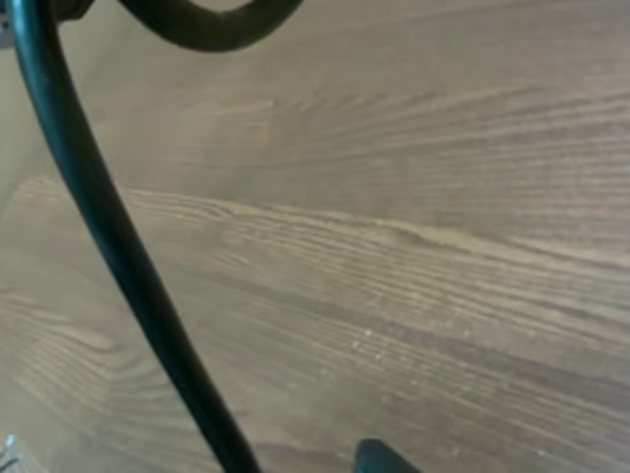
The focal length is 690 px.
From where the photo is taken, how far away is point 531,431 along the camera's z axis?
1.215ft

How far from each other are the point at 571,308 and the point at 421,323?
8.4 cm

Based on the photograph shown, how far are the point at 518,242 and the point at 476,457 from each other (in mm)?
131

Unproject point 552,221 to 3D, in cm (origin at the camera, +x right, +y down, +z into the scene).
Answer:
(13.4, -0.9, 43.7)

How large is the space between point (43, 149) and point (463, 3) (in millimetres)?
639

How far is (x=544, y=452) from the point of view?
1.186 ft

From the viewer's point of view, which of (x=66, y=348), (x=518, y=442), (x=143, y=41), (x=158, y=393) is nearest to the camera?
(x=518, y=442)

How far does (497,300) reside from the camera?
424mm

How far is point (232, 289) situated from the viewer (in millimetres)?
553

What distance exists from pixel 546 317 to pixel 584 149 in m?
0.115

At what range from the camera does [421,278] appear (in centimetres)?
46.2

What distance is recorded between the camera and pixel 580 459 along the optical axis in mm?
352

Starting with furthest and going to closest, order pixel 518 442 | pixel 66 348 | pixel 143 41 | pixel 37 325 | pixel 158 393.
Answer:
pixel 143 41
pixel 37 325
pixel 66 348
pixel 158 393
pixel 518 442

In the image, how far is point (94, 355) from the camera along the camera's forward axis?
60.5 centimetres

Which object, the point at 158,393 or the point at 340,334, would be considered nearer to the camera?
the point at 340,334

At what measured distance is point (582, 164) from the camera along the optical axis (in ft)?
1.471

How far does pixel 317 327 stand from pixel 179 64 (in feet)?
1.660

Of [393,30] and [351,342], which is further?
[393,30]

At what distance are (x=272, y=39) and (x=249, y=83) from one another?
0.065 metres

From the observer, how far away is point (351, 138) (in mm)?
583

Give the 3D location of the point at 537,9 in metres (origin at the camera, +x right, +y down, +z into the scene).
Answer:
(0.161, -0.169, 0.550)

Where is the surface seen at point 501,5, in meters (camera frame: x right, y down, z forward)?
(0.143, -0.183, 0.577)

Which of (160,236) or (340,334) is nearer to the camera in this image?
(340,334)
